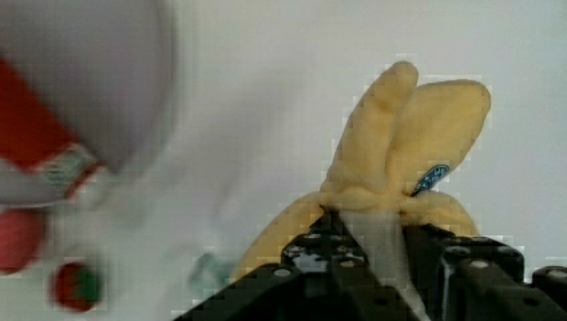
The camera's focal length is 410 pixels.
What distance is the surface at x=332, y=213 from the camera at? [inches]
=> 7 inches
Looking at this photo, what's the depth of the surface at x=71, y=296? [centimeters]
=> 33 centimeters
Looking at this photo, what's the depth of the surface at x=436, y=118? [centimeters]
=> 17 centimeters
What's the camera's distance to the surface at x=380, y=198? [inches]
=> 7 inches
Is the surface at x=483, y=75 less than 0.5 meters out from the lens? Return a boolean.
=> true
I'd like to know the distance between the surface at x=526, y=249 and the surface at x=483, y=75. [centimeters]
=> 14 centimeters
